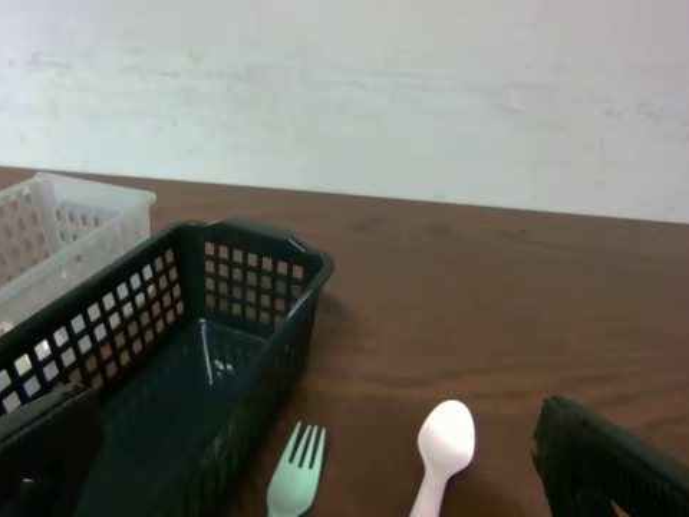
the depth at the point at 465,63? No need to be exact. approx. 533 mm
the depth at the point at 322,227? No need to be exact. approx. 537 mm
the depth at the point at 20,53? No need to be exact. approx. 535 mm
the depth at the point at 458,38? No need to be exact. approx. 520 mm
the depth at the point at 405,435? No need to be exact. approx. 299 mm
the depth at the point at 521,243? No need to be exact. approx. 540 mm
